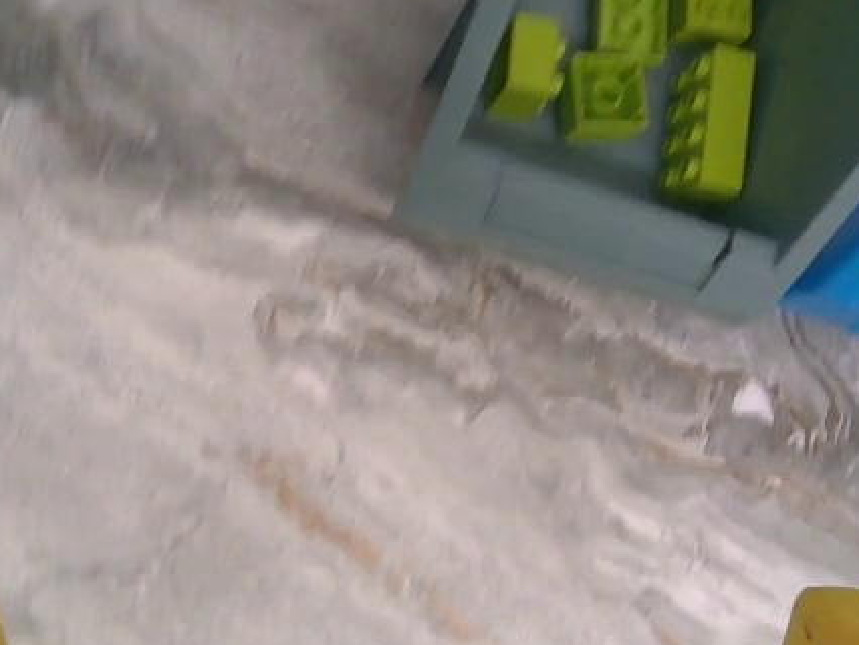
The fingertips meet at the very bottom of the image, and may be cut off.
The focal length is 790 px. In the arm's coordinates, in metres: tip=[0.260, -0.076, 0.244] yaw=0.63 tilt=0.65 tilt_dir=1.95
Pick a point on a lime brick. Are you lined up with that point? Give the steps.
Lime brick: pixel (525, 79)
Going straight down, the gripper lands at: (287, 522)
Error right in the picture ≈ 0.090 m
Error up in the picture ≈ 0.177 m
Picture right, in the arm's axes = (cos(yaw), sin(yaw)) = (cos(0.63), sin(0.63)) = (0.808, 0.589)
Picture up, in the arm's axes = (-sin(yaw), cos(yaw)) = (-0.589, 0.808)
Move = error right × picture right + error up × picture up = 0.090 × (0.808, 0.589) + 0.177 × (-0.589, 0.808) = (-0.032, 0.196) m
Goal = tip + move = (0.260, -0.076) + (-0.032, 0.196) = (0.228, 0.120) m
Distance to move = √((-0.032)² + 0.196²) = 0.199 m
Lined up (within 0.02 m)? 0.199 ≥ 0.02, so no
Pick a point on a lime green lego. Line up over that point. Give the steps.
Lime green lego: pixel (708, 121)
Going straight down, the gripper lands at: (287, 522)
Error right in the picture ≈ 0.172 m
Error up in the picture ≈ 0.164 m
Picture right, in the arm's axes = (cos(yaw), sin(yaw)) = (cos(0.63), sin(0.63)) = (0.808, 0.589)
Picture up, in the arm's axes = (-sin(yaw), cos(yaw)) = (-0.589, 0.808)
Move = error right × picture right + error up × picture up = 0.172 × (0.808, 0.589) + 0.164 × (-0.589, 0.808) = (0.042, 0.234) m
Goal = tip + move = (0.260, -0.076) + (0.042, 0.234) = (0.302, 0.158) m
Distance to move = √(0.042² + 0.234²) = 0.238 m
Lined up already (within 0.02 m)? 0.238 ≥ 0.02, so no
